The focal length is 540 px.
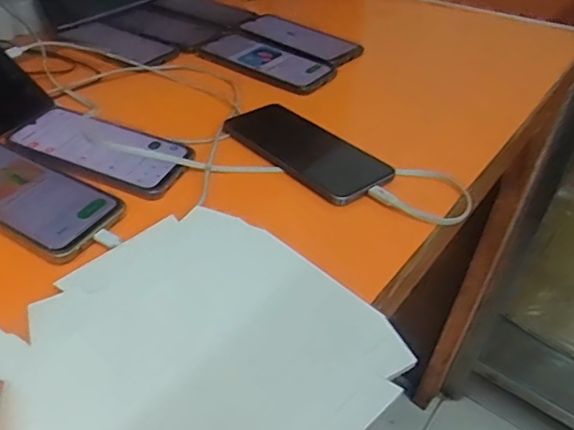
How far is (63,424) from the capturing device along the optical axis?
28.2cm

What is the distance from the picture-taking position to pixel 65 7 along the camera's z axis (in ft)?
2.342

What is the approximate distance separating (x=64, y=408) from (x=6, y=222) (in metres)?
0.164

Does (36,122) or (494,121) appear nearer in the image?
(36,122)

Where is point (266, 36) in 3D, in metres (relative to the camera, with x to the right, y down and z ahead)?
(-0.031, -0.245, 0.719)

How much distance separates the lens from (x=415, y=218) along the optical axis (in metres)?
0.465

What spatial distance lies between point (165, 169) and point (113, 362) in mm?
195

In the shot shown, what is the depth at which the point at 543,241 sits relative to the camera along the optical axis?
44.74 inches

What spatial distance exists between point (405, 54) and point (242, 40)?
42.6 cm

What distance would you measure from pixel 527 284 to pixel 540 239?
4.57 inches

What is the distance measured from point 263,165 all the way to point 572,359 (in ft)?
3.283

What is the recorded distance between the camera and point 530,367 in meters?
1.297

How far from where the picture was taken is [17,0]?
2.164 feet

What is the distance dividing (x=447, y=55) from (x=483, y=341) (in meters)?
0.657

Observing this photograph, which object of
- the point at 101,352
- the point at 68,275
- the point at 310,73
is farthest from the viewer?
the point at 310,73

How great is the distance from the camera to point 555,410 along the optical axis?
3.830 feet

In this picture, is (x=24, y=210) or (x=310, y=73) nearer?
(x=24, y=210)

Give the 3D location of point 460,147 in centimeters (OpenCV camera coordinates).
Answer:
(34.7, -14.7, 119.8)

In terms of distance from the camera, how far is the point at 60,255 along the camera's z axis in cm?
37.2

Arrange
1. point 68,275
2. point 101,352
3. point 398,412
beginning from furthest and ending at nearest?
point 398,412, point 68,275, point 101,352

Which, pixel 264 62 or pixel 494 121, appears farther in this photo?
pixel 494 121

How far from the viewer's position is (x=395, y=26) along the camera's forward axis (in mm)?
958

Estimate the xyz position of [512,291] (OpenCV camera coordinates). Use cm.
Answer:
(44.4, 14.9, 123.1)
